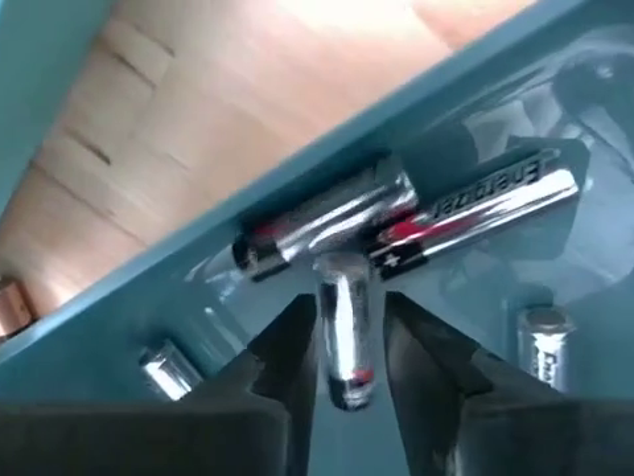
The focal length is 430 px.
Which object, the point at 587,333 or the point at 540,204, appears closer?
the point at 540,204

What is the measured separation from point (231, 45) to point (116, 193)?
55 millimetres

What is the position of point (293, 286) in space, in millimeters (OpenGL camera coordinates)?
(-7, -14, -126)

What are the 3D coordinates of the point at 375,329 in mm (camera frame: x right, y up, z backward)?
(17, -26, -123)

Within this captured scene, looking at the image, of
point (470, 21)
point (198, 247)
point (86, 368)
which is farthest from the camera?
point (86, 368)

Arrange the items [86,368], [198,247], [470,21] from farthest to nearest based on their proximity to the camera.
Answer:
[86,368]
[198,247]
[470,21]

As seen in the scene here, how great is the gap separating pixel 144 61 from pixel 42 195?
5.4 cm

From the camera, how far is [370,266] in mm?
111

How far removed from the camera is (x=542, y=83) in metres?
0.100

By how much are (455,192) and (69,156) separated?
109mm

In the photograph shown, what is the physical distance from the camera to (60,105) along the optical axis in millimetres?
113

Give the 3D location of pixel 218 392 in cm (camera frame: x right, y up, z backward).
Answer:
(-1.4, -2.2, -6.0)

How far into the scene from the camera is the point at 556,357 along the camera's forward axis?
4.58 inches

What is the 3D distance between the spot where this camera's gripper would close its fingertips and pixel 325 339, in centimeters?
1.0

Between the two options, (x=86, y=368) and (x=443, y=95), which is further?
(x=86, y=368)

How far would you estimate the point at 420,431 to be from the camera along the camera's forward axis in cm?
7.8

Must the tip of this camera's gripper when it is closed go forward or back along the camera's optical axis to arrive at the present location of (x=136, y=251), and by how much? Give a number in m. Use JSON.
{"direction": "forward", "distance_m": 0.023}

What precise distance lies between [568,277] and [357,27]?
0.085 meters

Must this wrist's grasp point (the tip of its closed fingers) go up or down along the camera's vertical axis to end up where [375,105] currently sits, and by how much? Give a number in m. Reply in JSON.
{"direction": "up", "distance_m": 0.052}

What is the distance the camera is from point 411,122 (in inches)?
4.11

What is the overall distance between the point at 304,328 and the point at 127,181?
0.075 meters

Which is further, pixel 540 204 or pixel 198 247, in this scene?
pixel 198 247

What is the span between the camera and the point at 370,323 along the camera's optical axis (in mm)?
122

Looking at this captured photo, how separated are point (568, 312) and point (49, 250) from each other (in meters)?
0.158

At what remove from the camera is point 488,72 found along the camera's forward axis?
0.099 metres

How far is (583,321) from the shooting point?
0.395 feet

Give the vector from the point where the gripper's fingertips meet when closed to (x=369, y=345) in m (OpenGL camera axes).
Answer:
(0.007, -0.009, -0.005)
